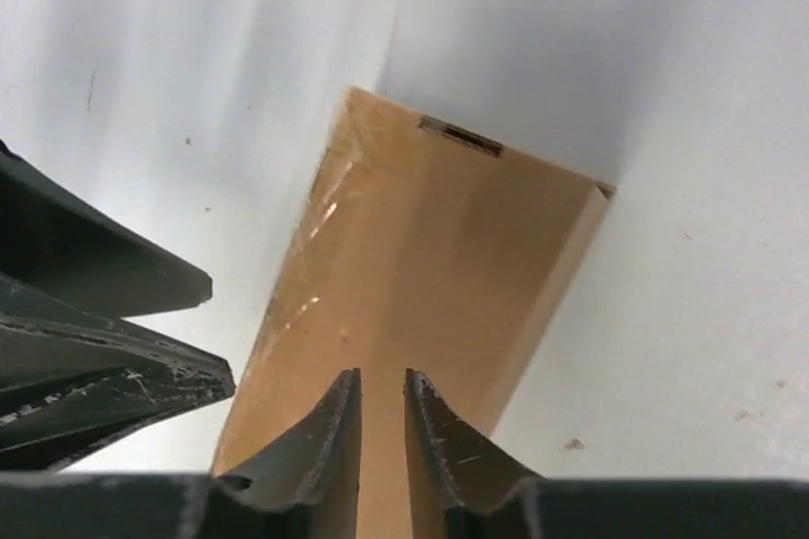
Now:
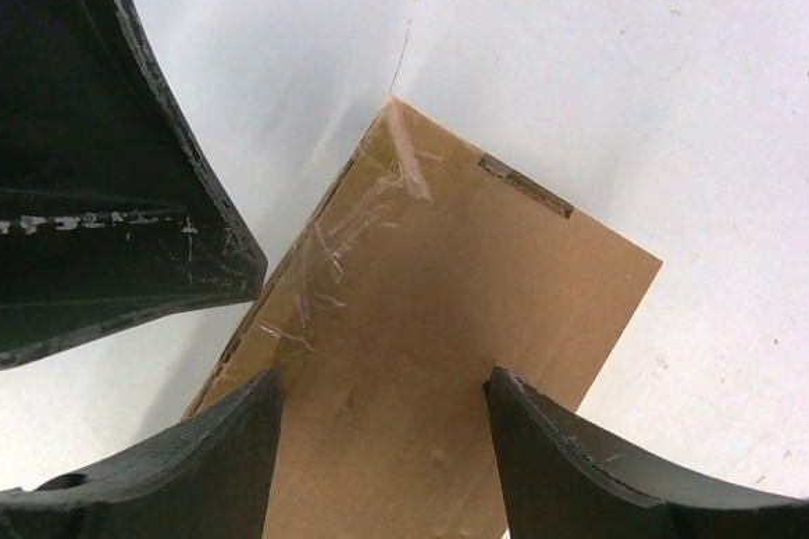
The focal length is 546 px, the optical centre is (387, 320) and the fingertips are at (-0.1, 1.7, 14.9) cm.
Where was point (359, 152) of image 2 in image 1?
[330, 139]
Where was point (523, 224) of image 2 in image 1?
[460, 171]
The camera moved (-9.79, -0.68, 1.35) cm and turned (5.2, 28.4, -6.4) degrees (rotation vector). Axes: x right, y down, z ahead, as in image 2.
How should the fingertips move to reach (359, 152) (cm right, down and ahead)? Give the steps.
Match in image 1: (330, 139)
Lens distortion: small
Without the rotation = (330, 139) rotated by (-5.2, -28.4, 6.4) degrees = (45, 142)
Parallax in x = 45 - 359 = -314 px
Pixels from centre = 45 - 387 = -342 px
Depth = (focal length * move right - pixels from centre * move ahead) / parallax = (546 * (-9.79) - (-342) * 1.35) / (-314) = (-5345.34 - (-461.7)) / (-314) = -4883.64 / (-314) = 15.6 cm
Right of the camera = (x - centre x) * depth / focal length = (359 - 387) * 15.6 / 546 = -0.8 cm
Down from the camera = (y - centre y) * depth / focal length = (152 - 320) * 15.6 / 546 = -4.8 cm
Offset = (right, down, depth) - fingertips = (-0.8, -4.8, 15.6) - (-0.1, 1.7, 14.9) = (-0.7, -6.5, 0.7) cm
Is that point where the fingertips would close? no
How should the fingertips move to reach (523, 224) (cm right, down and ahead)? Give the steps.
Match in image 1: (460, 171)
Lens distortion: small
Without the rotation = (460, 171) rotated by (-5.2, -28.4, 6.4) degrees = (196, 211)
Parallax in x = 196 - 523 = -327 px
Pixels from centre = 196 - 387 = -191 px
Depth = (focal length * move right - pixels from centre * move ahead) / parallax = (546 * (-9.79) - (-191) * 1.35) / (-327) = (-5345.34 - (-257.85)) / (-327) = -5087.49 / (-327) = 15.6 cm
Right of the camera = (x - centre x) * depth / focal length = (523 - 387) * 15.6 / 546 = 3.9 cm
Down from the camera = (y - centre y) * depth / focal length = (224 - 320) * 15.6 / 546 = -2.7 cm
Offset = (right, down, depth) - fingertips = (3.9, -2.7, 15.6) - (-0.1, 1.7, 14.9) = (4.0, -4.4, 0.7) cm
Is that point where the fingertips would close? no
